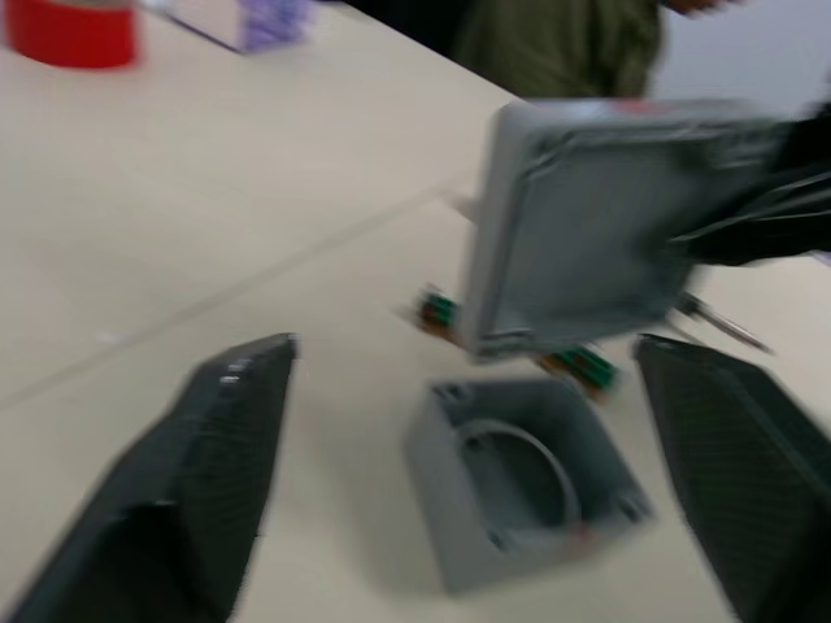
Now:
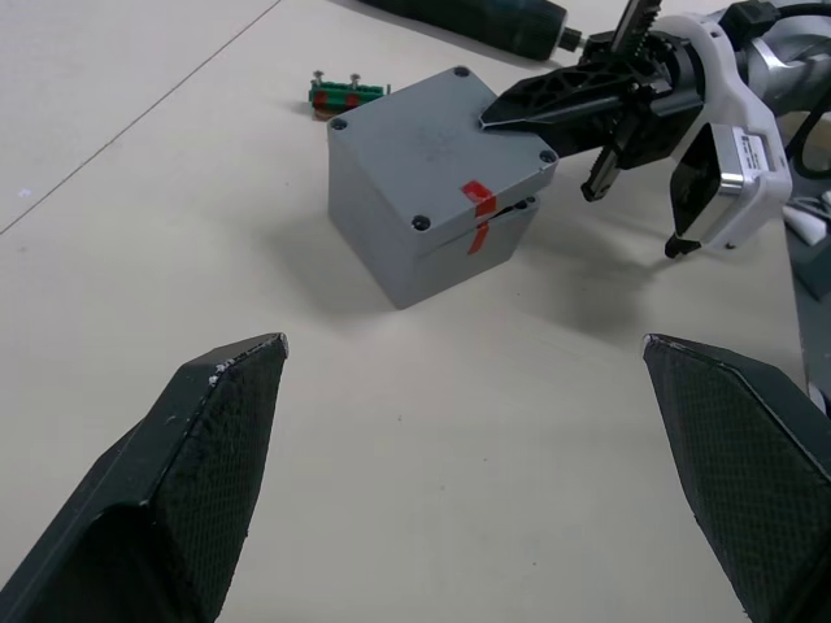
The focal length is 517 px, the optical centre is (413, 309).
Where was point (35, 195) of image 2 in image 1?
[117, 341]
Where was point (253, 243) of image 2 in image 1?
[315, 459]
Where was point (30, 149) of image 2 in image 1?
[134, 293]
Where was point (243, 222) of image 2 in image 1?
[311, 430]
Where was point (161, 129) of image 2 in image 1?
[264, 303]
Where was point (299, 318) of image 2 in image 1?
[337, 578]
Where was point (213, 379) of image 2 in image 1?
on the gripper
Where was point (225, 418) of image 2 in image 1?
on the gripper
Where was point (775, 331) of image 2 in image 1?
out of view
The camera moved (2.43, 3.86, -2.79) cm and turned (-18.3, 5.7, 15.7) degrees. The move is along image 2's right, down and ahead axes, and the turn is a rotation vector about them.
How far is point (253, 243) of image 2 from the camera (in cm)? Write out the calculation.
In image 1: (315, 459)
Lens distortion: small
With the camera's turn undone = (315, 459) rotated by (18.3, -5.7, -15.7) degrees = (288, 320)
Parallax in y = 320 − 243 = 77 px
Pixels from centre = 320 − 309 = 11 px
Depth = (focal length × move down − pixels from centre × move ahead) / parallax = (517 × 3.86 − 11 × (-2.79)) / 77 = (1995.62 − (-30.69)) / 77 = 2026.31 / 77 = 26.3 cm
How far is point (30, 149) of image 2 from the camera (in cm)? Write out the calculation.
In image 1: (134, 293)
Lens distortion: small
With the camera's turn undone = (134, 293) rotated by (18.3, -5.7, -15.7) degrees = (34, 211)
Parallax in y = 211 − 149 = 62 px
Pixels from centre = 211 − 309 = -98 px
Depth = (focal length × move down − pixels from centre × move ahead) / parallax = (517 × 3.86 − (-98) × (-2.79)) / 62 = (1995.62 − 273.42) / 62 = 1722.2 / 62 = 27.8 cm
